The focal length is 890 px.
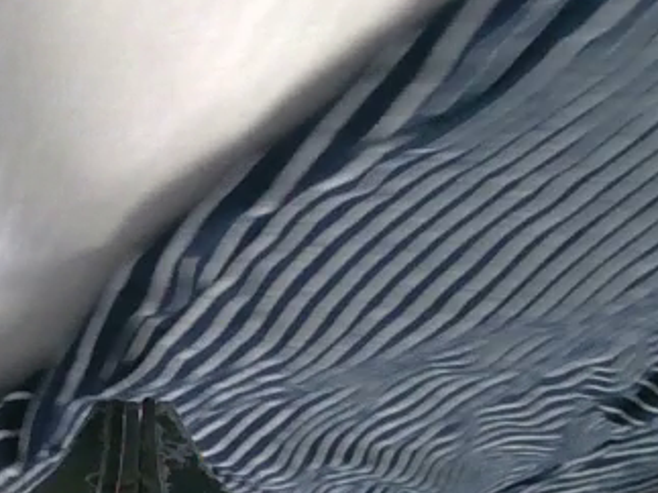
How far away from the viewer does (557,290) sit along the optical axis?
0.631ft

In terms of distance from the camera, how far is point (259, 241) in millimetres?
143

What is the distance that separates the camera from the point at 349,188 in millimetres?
142

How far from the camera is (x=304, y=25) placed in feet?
0.391

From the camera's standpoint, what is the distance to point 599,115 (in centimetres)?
15.3

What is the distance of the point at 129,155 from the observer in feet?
0.407

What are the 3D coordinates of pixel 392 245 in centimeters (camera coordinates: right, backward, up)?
(1.0, -15.8, 0.0)

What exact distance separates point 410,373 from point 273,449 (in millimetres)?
35

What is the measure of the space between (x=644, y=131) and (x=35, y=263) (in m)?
0.104

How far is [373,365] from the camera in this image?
0.613 feet

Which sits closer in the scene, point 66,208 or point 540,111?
point 66,208

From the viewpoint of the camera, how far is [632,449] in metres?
0.323

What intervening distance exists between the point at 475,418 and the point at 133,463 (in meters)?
0.144

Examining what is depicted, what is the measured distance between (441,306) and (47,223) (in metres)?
0.082

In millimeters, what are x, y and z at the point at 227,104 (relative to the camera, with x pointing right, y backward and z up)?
(-15, -124, 20)

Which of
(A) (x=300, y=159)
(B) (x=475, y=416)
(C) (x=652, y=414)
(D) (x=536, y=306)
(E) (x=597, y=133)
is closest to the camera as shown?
(A) (x=300, y=159)

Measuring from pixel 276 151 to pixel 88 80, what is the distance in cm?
3.5

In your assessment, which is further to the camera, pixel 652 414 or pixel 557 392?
pixel 652 414

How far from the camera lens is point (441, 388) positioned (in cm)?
21.2

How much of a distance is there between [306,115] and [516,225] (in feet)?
0.174

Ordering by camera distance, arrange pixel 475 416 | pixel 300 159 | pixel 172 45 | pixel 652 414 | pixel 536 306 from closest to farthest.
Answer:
pixel 172 45
pixel 300 159
pixel 536 306
pixel 475 416
pixel 652 414

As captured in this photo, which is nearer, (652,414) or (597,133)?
(597,133)

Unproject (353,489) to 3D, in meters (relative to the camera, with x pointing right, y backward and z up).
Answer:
(0.006, -0.242, -0.067)
